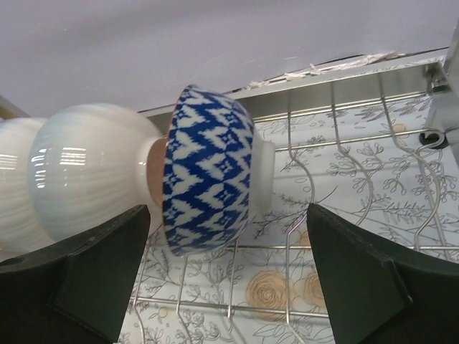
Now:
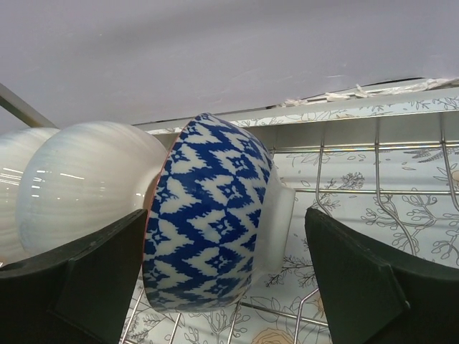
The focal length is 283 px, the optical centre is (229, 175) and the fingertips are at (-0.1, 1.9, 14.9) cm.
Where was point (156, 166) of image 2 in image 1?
[151, 137]
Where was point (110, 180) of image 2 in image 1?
[113, 149]
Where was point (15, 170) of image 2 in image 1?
[11, 155]
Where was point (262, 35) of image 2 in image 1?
[224, 24]
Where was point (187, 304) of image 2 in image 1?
[199, 239]
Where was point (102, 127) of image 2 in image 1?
[96, 106]
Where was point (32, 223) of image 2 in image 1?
[45, 194]
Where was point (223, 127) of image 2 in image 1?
[211, 93]
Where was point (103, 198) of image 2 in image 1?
[109, 167]
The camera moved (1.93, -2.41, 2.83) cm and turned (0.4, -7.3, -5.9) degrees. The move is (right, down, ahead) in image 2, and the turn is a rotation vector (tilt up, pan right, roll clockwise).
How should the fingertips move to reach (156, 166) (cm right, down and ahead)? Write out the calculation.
Match in image 1: (151, 137)
Lens distortion: small
Without the rotation = (151, 137) rotated by (-0.4, 7.3, 5.9) degrees = (193, 134)
Shift in x = 193 − 156 = 37 px
Pixels from centre = 193 − 229 = -36 px
Depth = (focal length × move right − pixels from centre × move ahead) ÷ shift = (283 × 1.93 − (-36) × 2.83) ÷ 37 = (546.19 − (-101.88)) ÷ 37 = 648.07 ÷ 37 = 17.5 cm
Right of the camera = (x − centre x) × depth ÷ focal length = (156 − 229) × 17.5 ÷ 283 = -4.5 cm
Down from the camera = (y − centre y) × depth ÷ focal length = (166 − 175) × 17.5 ÷ 283 = -0.6 cm
From the fingertips = (right, down, depth) − fingertips = (-4.5, -0.6, 17.5) − (-0.1, 1.9, 14.9) = (-4.4, -2.5, 2.6) cm
Between the fingers? no
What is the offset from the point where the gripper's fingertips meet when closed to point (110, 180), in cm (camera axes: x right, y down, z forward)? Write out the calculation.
Match in image 1: (113, 149)
Lens distortion: small
Without the rotation = (113, 149) rotated by (-0.4, 7.3, 5.9) degrees = (156, 143)
Shift in x = 156 − 110 = 46 px
Pixels from centre = 156 − 229 = -73 px
Depth = (focal length × move right − pixels from centre × move ahead) ÷ shift = (283 × 1.93 − (-73) × 2.83) ÷ 46 = (546.19 − (-206.59)) ÷ 46 = 752.78 ÷ 46 = 16.4 cm
Right of the camera = (x − centre x) × depth ÷ focal length = (110 − 229) × 16.4 ÷ 283 = -6.9 cm
Down from the camera = (y − centre y) × depth ÷ focal length = (180 − 175) × 16.4 ÷ 283 = 0.3 cm
From the fingertips = (right, down, depth) − fingertips = (-6.9, 0.3, 16.4) − (-0.1, 1.9, 14.9) = (-6.8, -1.6, 1.5) cm
Between the fingers? no
